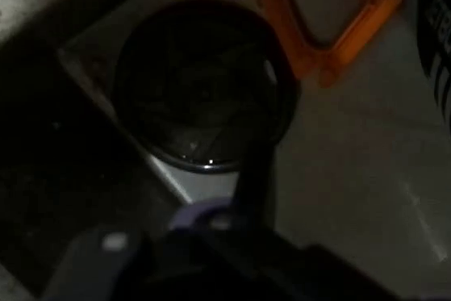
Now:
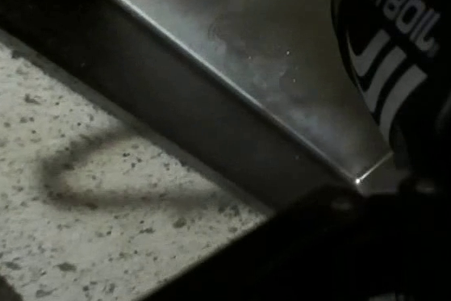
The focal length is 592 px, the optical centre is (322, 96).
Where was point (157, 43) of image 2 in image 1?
hidden
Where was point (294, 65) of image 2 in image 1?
hidden
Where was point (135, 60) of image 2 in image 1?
hidden
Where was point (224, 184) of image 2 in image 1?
out of view
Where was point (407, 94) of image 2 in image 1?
moved
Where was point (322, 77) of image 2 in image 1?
out of view
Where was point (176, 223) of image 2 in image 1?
out of view
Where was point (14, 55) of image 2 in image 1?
out of view
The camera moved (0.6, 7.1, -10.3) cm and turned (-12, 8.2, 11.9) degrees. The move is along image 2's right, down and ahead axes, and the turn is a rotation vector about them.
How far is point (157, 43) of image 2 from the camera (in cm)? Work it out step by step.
Match in image 1: hidden, so can't triangulate
Depth by eye ≈ 48.6 cm
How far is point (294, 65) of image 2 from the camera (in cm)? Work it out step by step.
Match in image 1: hidden, so can't triangulate
Depth by eye ≈ 53.5 cm
